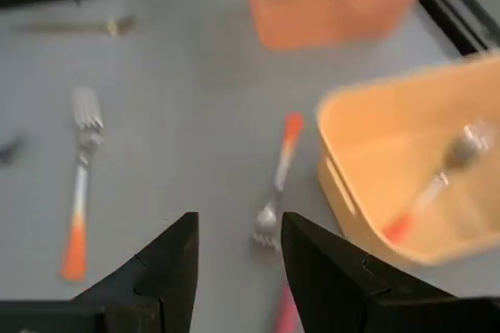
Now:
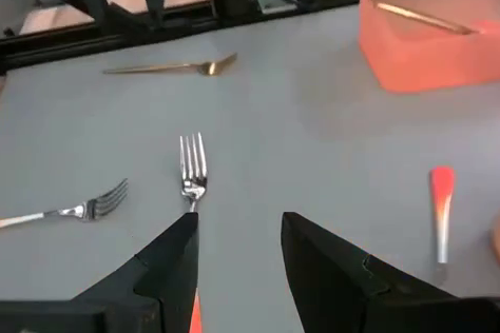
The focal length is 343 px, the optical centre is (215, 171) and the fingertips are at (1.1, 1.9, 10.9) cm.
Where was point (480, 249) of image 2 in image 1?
[308, 180]
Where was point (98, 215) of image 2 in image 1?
out of view
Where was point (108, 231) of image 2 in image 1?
[7, 176]
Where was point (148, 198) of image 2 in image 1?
[45, 146]
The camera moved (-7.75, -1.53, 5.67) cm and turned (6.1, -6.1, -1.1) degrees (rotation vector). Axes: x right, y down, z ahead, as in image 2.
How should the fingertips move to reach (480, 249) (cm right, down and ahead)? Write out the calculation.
In image 1: (308, 180)
Lens distortion: small
With the camera's turn undone = (308, 180) rotated by (-6.1, 6.1, 1.1) degrees = (349, 220)
Shift in x = 349 - 480 = -131 px
Pixels from centre = 349 - 215 = 134 px
Depth = (focal length · move right - pixels from centre · move ahead) / shift = (343 · (-7.75) - 134 · 5.67) / (-131) = (-2658.25 - 759.78) / (-131) = -3418.03 / (-131) = 26.1 cm
Right of the camera ≈ 20.4 cm
Down from the camera ≈ 6.0 cm
Offset = (right, down, depth) - fingertips = (20.4, 6.0, 26.1) - (1.1, 1.9, 10.9) = (19.3, 4.1, 15.2) cm
If I closed now, would that point be between the fingertips? no
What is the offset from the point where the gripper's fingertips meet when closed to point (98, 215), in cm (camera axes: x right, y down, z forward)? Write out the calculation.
In image 1: out of view, so can't triangulate
Depth ≈ 32.1 cm
Right of the camera = (x - centre x) · depth / focal length = (98 - 215) · 32.1 / 343 = -10.9 cm
Down from the camera = (y - centre y) · depth / focal length = (215 - 171) · 32.1 / 343 = 4.1 cm
Offset = (right, down, depth) - fingertips = (-10.9, 4.1, 32.1) - (1.1, 1.9, 10.9) = (-12.0, 2.2, 21.2) cm
If I closed now, would that point be between the fingertips? no
